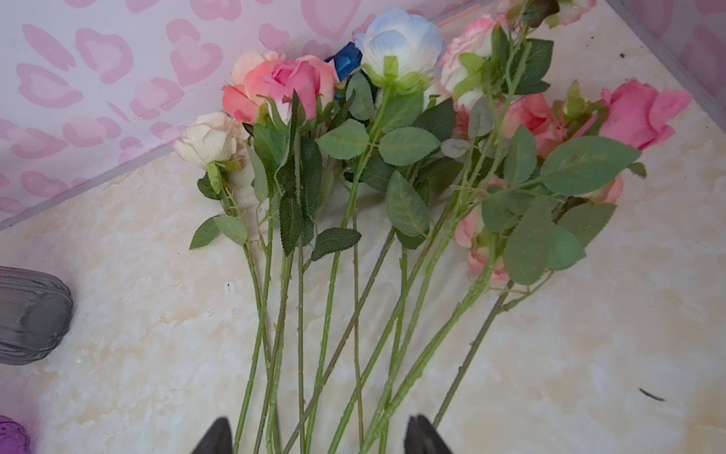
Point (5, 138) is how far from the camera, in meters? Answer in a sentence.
The distance from the camera to point (5, 138) is 0.412 meters.
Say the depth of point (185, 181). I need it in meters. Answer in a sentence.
The camera sees point (185, 181) at a depth of 0.440 meters.
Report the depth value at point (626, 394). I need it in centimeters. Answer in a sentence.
Point (626, 394) sits 27.6 centimeters from the camera.
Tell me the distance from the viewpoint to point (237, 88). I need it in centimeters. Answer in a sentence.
The range from the camera to point (237, 88) is 34.9 centimeters.
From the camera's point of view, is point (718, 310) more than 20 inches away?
no
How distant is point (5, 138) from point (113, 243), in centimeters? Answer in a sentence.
Point (113, 243) and point (5, 138) are 19.7 centimeters apart.
